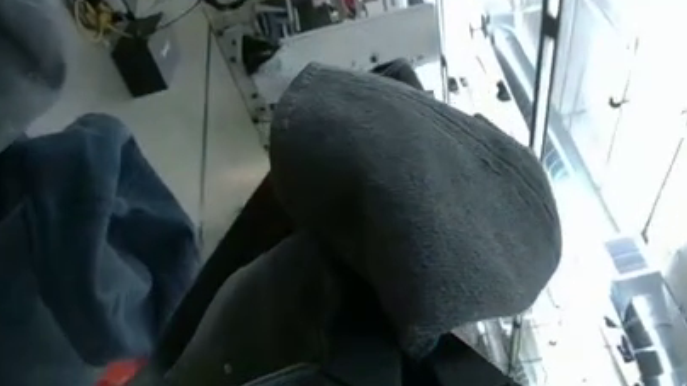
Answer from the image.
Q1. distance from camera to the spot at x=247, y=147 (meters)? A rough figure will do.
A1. 4.88 m

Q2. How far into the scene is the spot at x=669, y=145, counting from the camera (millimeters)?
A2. 3187 mm

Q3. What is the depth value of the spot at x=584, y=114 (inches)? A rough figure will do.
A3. 153 in

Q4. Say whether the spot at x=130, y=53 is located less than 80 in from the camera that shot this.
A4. no

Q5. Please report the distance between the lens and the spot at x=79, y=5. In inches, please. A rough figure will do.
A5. 111 in

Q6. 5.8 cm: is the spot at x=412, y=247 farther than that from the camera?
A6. yes

